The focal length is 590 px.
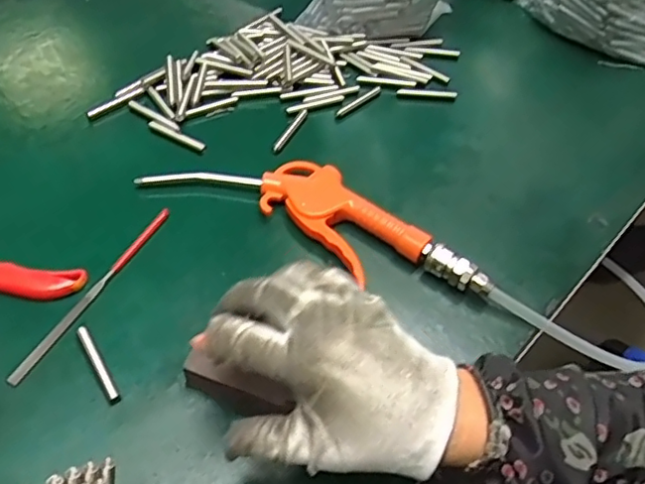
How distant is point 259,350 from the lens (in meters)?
0.29

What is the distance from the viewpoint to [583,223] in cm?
49.4

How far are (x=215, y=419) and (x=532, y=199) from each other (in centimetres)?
31.4

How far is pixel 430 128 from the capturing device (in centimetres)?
55.2

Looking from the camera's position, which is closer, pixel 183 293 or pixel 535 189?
pixel 183 293

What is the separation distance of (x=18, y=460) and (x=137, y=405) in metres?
0.07

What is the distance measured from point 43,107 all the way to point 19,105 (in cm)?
2.1

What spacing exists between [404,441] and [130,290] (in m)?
0.23

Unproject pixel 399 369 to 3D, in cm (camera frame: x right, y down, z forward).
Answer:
(3.8, 6.3, 29.7)

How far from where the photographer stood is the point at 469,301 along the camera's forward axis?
0.43 metres

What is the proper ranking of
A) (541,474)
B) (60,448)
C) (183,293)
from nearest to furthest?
(541,474)
(60,448)
(183,293)

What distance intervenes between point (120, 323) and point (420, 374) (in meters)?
0.21

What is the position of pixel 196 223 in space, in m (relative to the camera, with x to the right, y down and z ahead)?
(-0.099, -0.015, 0.466)

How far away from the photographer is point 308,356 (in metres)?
0.28

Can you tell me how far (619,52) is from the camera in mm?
642

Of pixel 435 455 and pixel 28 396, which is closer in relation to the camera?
pixel 435 455

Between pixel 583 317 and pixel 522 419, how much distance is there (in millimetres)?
1020

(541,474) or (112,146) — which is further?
(112,146)

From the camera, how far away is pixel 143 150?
1.693ft

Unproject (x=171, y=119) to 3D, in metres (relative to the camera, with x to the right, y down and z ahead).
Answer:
(-0.135, -0.110, 0.524)

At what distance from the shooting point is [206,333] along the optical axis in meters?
0.31

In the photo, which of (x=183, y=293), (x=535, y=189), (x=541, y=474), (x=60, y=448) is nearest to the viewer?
(x=541, y=474)

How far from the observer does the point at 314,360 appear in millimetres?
284
